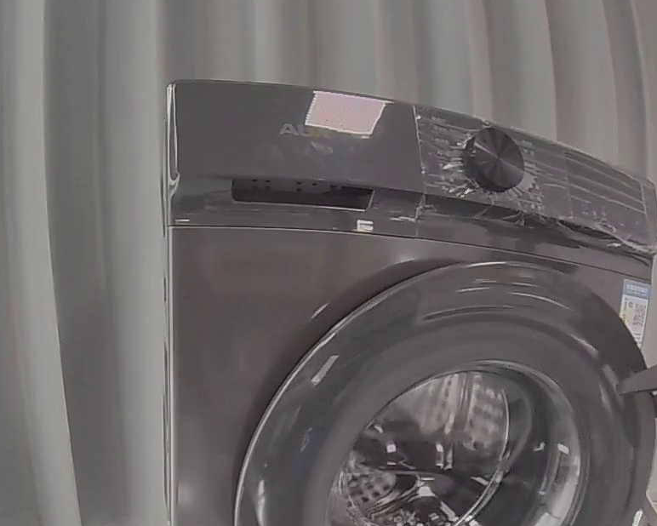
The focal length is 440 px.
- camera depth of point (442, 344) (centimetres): 41.3
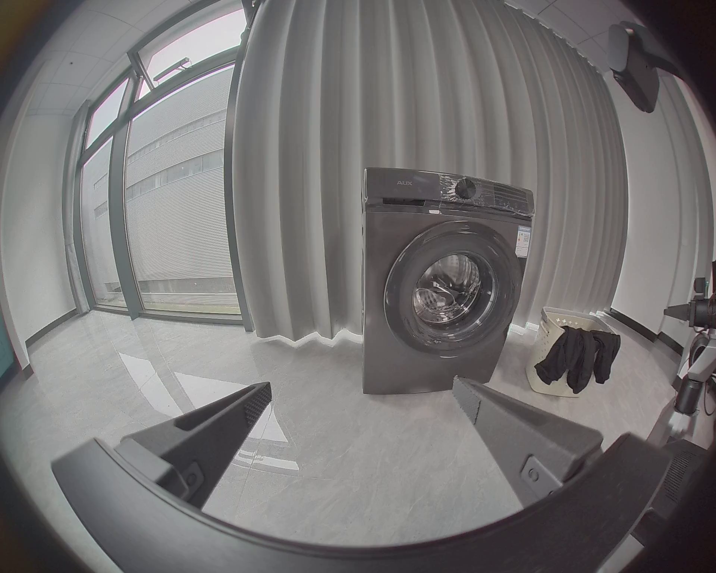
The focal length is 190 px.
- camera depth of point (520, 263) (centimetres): 56.3
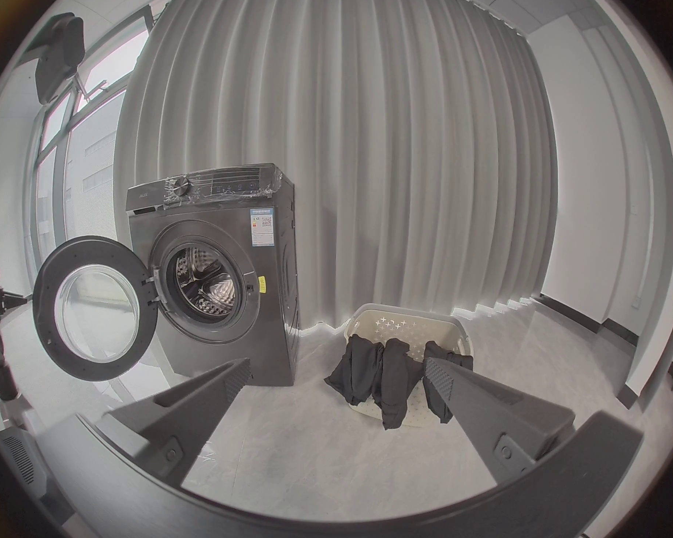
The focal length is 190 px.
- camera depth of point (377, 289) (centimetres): 108.8
